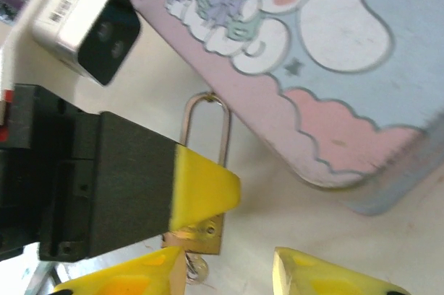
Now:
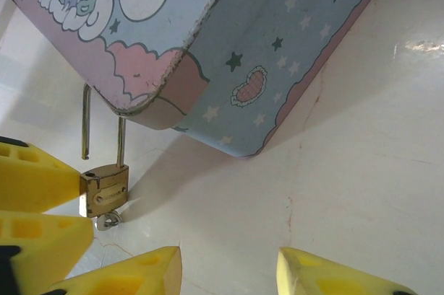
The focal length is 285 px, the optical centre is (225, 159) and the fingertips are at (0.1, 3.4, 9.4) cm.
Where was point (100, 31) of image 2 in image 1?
[270, 67]
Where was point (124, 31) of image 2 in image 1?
[312, 78]
